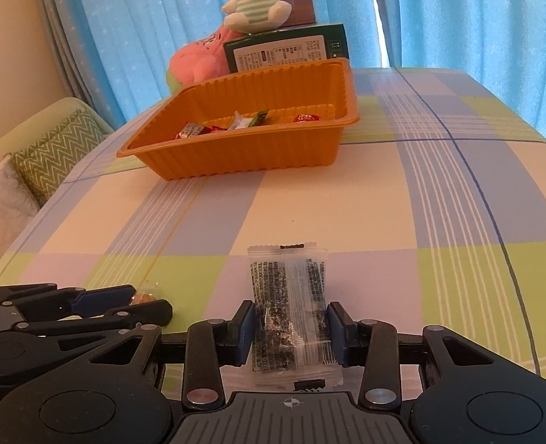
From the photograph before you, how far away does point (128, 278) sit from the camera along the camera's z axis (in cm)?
24.5

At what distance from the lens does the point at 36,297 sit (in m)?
0.15

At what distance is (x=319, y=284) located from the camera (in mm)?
140

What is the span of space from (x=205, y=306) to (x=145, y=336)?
0.13m

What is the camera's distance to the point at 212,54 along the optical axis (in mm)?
542

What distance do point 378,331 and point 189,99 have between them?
1.518 feet

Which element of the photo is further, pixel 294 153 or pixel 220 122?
pixel 220 122

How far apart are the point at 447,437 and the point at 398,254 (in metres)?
0.18

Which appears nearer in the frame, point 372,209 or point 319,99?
point 372,209

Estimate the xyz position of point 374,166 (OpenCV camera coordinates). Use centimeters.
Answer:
(10.3, -5.7, 29.4)

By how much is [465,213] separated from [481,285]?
76mm

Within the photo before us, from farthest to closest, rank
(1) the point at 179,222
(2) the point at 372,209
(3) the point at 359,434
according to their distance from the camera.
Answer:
(1) the point at 179,222 > (2) the point at 372,209 > (3) the point at 359,434

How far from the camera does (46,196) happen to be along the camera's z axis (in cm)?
96.1

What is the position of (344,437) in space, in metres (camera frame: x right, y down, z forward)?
(0.012, 0.038, 0.043)

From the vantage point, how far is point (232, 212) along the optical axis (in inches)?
11.15

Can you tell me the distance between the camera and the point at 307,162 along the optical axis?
1.012 ft

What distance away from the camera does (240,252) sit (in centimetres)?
24.2

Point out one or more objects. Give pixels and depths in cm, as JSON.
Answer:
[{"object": "orange tray", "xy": [231, 157], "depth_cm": 31.3}, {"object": "green box", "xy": [287, 50], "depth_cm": 43.7}]
